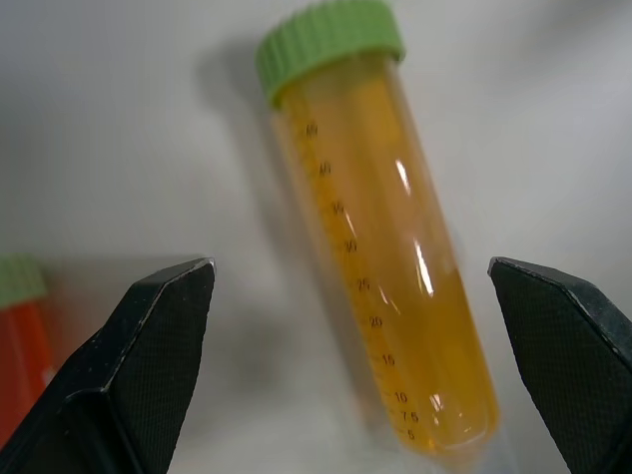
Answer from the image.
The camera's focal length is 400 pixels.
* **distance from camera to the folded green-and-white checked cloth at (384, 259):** Not in the image.
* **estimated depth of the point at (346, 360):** 12 cm.
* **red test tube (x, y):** (19, 346)
